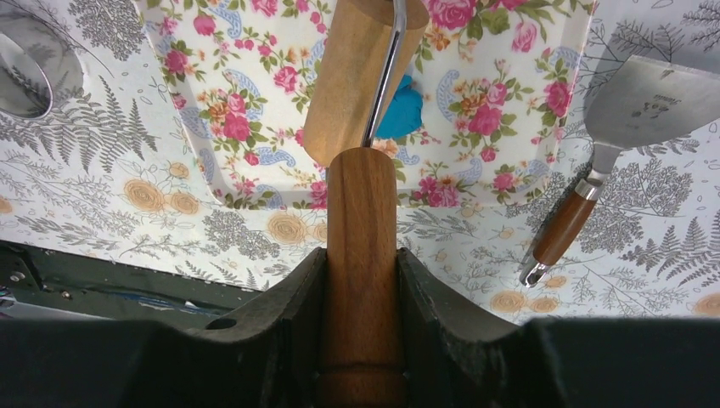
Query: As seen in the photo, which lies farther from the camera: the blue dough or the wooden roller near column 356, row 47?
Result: The blue dough.
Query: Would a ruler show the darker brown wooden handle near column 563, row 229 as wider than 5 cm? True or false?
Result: False.
